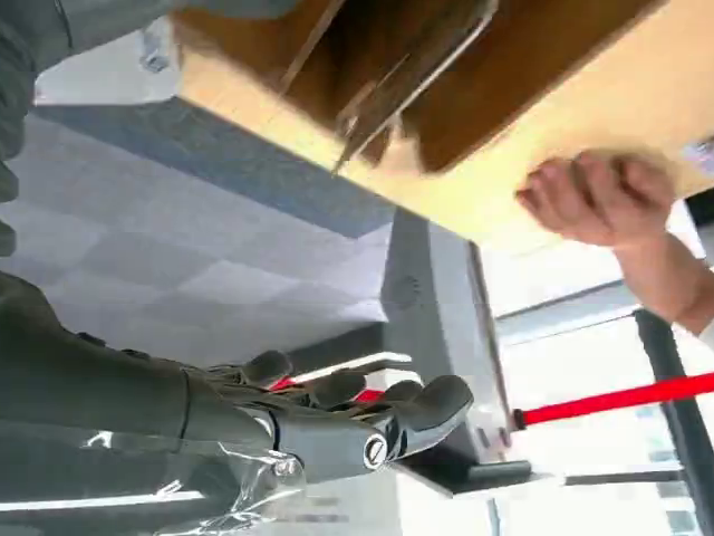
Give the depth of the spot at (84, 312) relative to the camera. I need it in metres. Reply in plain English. The camera is separated from the spot at (84, 312) by 2.716 metres.
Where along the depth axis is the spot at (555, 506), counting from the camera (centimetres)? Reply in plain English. From the viewpoint of this photo, the spot at (555, 506) is 348.5 centimetres away.
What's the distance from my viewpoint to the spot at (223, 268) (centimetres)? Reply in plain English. In camera coordinates, the spot at (223, 268) has a depth of 237.8 centimetres.
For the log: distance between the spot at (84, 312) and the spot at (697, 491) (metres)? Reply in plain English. Going straight from the spot at (84, 312) to the spot at (697, 491) covers 3.656 metres.
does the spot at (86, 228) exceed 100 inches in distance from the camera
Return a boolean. false
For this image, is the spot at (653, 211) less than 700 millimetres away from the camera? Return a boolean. true
